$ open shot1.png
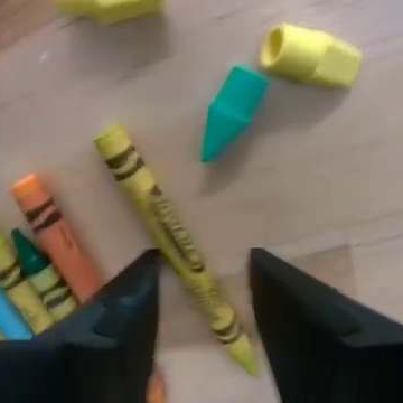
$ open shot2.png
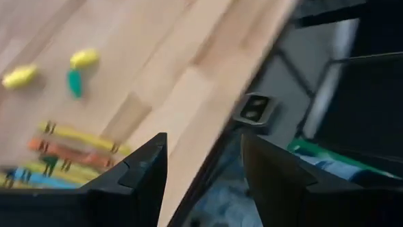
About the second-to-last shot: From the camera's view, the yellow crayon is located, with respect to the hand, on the left.
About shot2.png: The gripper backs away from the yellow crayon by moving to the right.
